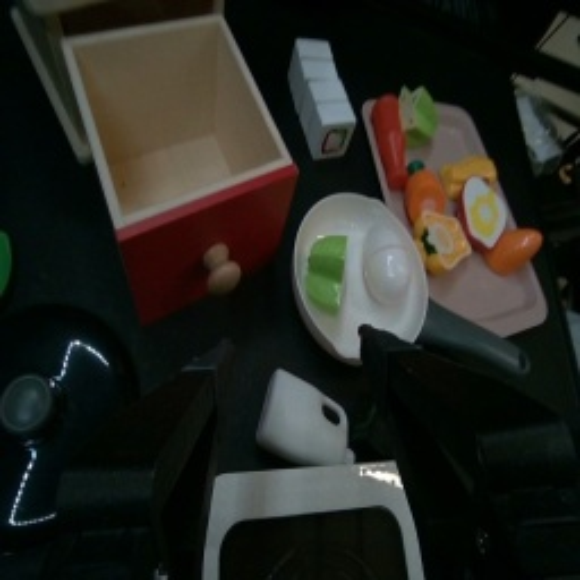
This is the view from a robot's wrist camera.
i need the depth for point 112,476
7.0 centimetres
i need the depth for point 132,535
6.9 centimetres
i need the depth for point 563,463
7.2 centimetres
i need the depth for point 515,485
7.1 centimetres
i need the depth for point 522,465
7.1 centimetres
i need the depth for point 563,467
7.2 centimetres
